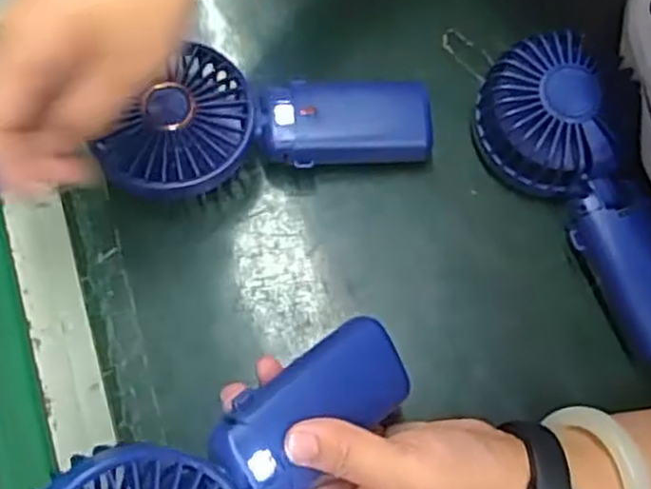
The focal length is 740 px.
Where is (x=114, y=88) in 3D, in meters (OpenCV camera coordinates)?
(-0.086, -0.064, 0.301)

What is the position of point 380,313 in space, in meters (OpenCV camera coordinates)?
(0.030, 0.037, 0.397)

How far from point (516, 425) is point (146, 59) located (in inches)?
9.07

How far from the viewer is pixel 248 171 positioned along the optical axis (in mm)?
424

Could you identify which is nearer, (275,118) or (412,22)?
(275,118)

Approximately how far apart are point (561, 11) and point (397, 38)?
0.100 metres

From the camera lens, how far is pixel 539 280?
407mm

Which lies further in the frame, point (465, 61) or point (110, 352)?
point (465, 61)

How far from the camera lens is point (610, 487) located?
1.044ft

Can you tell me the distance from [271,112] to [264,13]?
0.287 feet

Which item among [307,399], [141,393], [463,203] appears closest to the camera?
[307,399]

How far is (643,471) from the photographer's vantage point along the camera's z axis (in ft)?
1.040

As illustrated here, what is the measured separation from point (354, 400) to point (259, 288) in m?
0.110

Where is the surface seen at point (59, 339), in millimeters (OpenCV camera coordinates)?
(-143, 51, 398)

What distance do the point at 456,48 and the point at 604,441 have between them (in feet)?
0.798

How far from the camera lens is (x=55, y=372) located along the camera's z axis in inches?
15.44

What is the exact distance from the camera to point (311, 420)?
30.0 centimetres

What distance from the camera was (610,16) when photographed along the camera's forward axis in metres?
0.441

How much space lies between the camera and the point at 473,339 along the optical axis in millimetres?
392

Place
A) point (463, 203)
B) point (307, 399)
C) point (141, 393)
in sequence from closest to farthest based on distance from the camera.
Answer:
point (307, 399), point (141, 393), point (463, 203)

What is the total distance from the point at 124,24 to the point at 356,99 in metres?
0.152

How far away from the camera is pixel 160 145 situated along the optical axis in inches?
14.94
